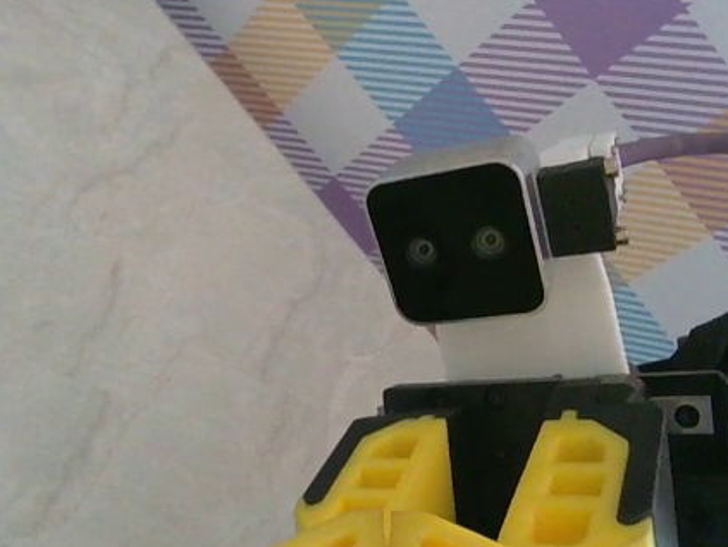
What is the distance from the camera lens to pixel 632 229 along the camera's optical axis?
2.066 ft

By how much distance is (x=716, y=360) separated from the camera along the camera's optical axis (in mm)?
224

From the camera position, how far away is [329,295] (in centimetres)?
59.3

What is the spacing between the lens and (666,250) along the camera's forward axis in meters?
0.625

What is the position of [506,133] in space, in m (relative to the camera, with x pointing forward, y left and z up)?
(0.641, -0.136, 0.133)

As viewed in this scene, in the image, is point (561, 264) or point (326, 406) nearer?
point (561, 264)

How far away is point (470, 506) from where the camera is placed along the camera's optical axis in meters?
0.169

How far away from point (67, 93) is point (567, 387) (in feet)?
1.513

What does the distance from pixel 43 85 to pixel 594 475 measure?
19.19 inches

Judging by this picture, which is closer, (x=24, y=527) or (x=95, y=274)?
(x=24, y=527)

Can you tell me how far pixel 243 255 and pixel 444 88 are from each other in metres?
0.259

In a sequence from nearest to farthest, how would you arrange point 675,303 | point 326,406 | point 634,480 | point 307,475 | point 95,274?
point 634,480, point 95,274, point 307,475, point 326,406, point 675,303

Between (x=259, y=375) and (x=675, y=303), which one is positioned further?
(x=675, y=303)

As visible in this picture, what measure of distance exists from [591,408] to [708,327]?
11.2 centimetres

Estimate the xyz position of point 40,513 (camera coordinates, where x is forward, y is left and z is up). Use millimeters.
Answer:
(338, 162, -120)

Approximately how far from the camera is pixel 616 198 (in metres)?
0.163

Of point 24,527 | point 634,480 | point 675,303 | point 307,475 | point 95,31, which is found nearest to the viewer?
point 634,480

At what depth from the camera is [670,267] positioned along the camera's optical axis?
0.631 meters

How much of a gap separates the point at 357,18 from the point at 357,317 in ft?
0.948

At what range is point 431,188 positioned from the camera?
0.551 feet

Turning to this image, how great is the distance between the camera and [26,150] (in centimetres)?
45.1

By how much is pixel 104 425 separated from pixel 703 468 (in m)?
0.324

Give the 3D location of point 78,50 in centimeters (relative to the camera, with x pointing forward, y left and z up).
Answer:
(53.4, 22.2, 17.3)
